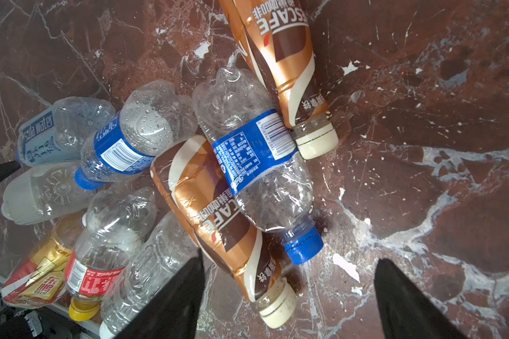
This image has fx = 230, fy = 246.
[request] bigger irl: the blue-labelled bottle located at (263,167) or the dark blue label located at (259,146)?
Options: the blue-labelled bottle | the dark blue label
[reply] the blue-labelled bottle
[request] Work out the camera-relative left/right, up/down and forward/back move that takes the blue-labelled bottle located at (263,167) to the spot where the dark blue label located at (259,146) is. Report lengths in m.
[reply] Left: 0.003m, up: 0.016m, back: 0.007m.
